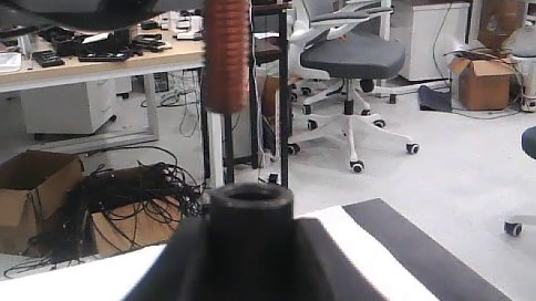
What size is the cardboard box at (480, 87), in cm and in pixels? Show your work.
Real size ≈ 27.6 cm
Endpoints: (479, 109), (482, 59)
Size in pixels = √((482 - 479)² + (109 - 59)²) = 50 px
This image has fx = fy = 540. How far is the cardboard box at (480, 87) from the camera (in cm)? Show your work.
Distance from the camera = focal length · real size / size in pixels = 540 · 27.6 / 50 = 298.1 cm
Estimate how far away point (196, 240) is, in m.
0.103
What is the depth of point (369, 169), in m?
2.459
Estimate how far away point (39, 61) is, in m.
1.637
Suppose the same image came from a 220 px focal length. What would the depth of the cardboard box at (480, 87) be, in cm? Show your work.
Distance from the camera = focal length · real size / size in pixels = 220 · 27.6 / 50 = 121.4 cm
